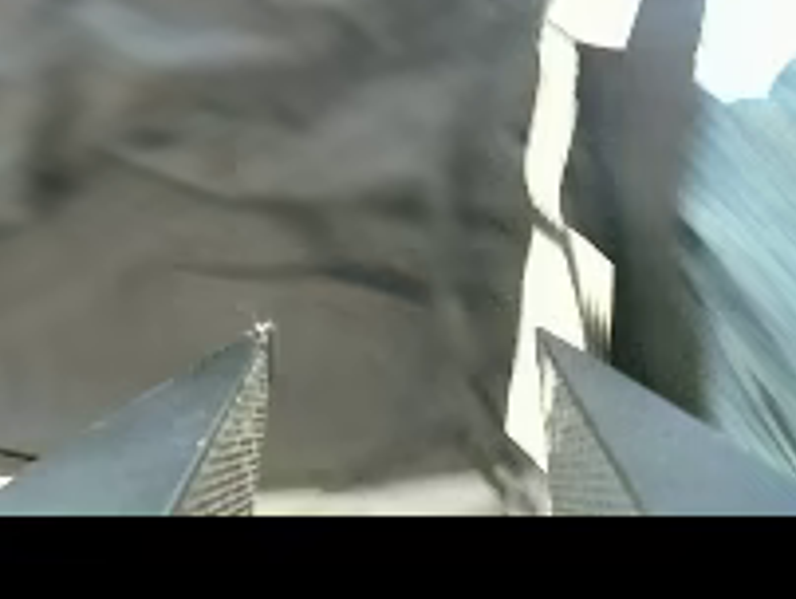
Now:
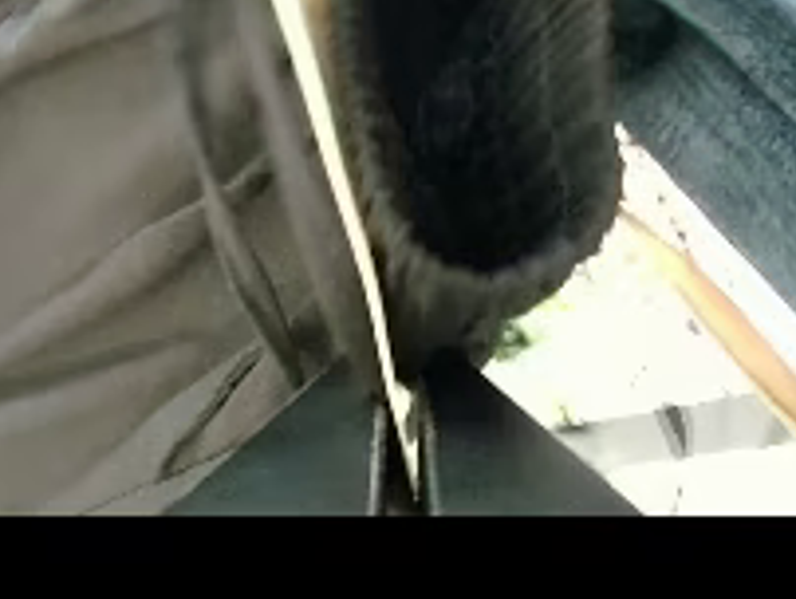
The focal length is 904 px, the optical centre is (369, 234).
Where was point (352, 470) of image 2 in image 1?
on the gripper
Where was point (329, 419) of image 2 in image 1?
on the gripper
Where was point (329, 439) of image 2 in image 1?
on the gripper
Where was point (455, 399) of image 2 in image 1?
on the gripper
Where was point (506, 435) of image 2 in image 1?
on the gripper
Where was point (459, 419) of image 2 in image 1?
on the gripper
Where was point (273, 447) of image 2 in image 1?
on the gripper
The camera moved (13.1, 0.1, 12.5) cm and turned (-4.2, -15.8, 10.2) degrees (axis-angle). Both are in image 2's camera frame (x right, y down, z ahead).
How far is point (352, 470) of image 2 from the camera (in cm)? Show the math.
Match in image 1: it moves with the camera, so can't triangulate
Depth by eye ~ 11.1 cm
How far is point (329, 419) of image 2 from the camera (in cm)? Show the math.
Match in image 1: it moves with the camera, so can't triangulate
Depth by eye ~ 12.5 cm
